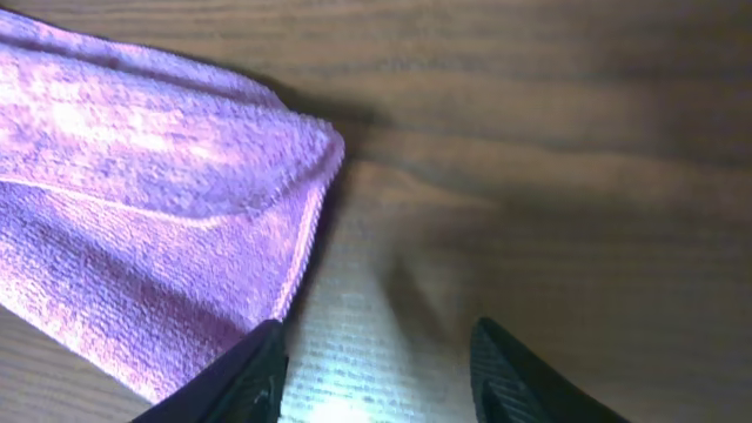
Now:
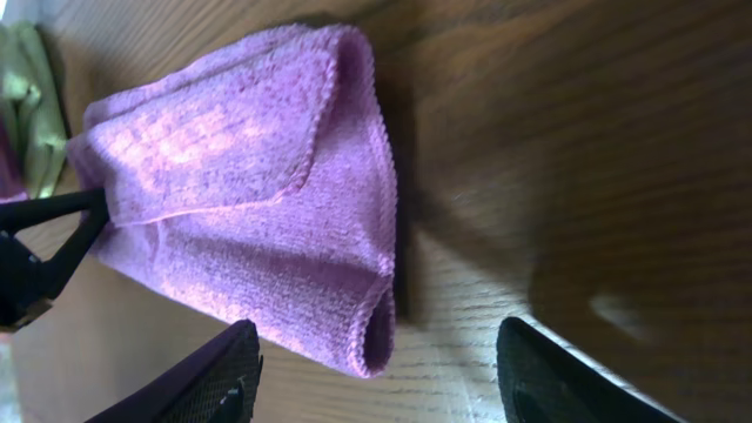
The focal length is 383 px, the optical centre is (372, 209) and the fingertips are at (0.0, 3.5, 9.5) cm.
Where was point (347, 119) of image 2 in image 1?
[291, 194]
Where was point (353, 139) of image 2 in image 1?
[283, 215]
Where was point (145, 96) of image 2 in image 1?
[37, 36]
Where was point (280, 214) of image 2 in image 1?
[171, 243]
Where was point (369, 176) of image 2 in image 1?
[282, 251]
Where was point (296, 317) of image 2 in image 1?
[161, 363]
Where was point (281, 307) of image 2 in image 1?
[145, 346]
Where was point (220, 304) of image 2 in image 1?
[55, 316]
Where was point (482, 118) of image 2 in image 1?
[389, 246]
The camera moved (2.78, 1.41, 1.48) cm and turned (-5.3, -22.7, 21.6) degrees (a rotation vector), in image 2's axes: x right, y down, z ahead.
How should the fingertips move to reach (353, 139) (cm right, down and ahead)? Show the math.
In image 1: (283, 215)
Lens distortion: small
With the camera's turn undone = (283, 215) rotated by (5.3, 22.7, -21.6) degrees = (435, 184)
Disparity in x = 435 − 353 = 82 px
Pixels from centre = 435 − 372 = 63 px
Depth = (focal length × move right − pixels from centre × move ahead) / disparity = (383 × 2.78 − 63 × 1.48) / 82 = (1064.74 − 93.24) / 82 = 971.5 / 82 = 11.8 cm
Right of the camera = (x − centre x) × depth / focal length = (353 − 372) × 11.8 / 383 = -0.6 cm
Down from the camera = (y − centre y) × depth / focal length = (139 − 209) × 11.8 / 383 = -2.2 cm
From the fingertips = (right, down, depth) − fingertips = (-0.6, -2.2, 11.8) − (0.0, 3.5, 9.5) = (-0.6, -5.7, 2.3) cm
Between the fingers? no
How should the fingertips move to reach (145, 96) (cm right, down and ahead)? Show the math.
In image 1: (37, 36)
Lens distortion: small
With the camera's turn undone = (37, 36) rotated by (5.3, 22.7, -21.6) degrees = (202, 123)
Disparity in x = 202 − 145 = 57 px
Pixels from centre = 202 − 372 = -170 px
Depth = (focal length × move right − pixels from centre × move ahead) / disparity = (383 × 2.78 − (-170) × 1.48) / 57 = (1064.74 − (-251.6)) / 57 = 1316.34 / 57 = 23.1 cm
Right of the camera ≈ -13.9 cm
Down from the camera ≈ -6.9 cm
From the fingertips = (right, down, depth) − fingertips = (-13.9, -6.9, 23.1) − (0.0, 3.5, 9.5) = (-13.9, -10.4, 13.6) cm
Between the fingers? no
